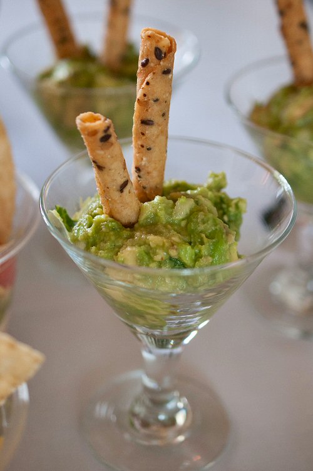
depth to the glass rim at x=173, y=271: 26.4 cm
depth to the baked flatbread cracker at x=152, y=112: 28.0 cm
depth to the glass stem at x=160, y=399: 34.7 cm
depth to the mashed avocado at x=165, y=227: 29.0 cm
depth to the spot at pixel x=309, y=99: 39.7 cm
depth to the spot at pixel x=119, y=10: 43.2 cm
